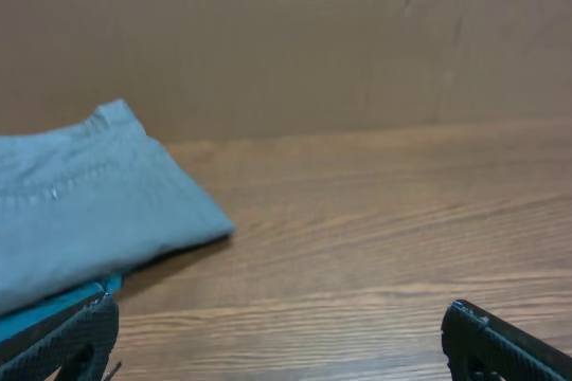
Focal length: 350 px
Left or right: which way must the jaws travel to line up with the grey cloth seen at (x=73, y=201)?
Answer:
left
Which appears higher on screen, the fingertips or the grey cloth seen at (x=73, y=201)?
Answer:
the grey cloth seen at (x=73, y=201)
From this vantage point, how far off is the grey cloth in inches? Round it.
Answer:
14
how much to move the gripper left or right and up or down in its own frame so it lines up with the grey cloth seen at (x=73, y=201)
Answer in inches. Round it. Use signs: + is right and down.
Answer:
[-8, 4]
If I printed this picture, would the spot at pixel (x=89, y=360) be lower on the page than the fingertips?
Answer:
yes
